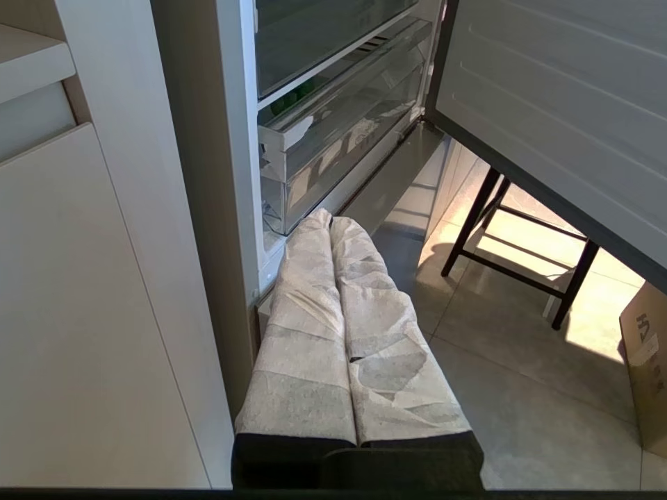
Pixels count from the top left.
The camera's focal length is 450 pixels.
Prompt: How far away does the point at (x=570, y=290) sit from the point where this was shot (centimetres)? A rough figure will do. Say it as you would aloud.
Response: one hundred forty-four centimetres

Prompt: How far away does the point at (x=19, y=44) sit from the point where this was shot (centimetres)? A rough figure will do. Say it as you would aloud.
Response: twenty-three centimetres

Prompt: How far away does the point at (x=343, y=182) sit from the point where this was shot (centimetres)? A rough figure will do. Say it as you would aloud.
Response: sixty-four centimetres

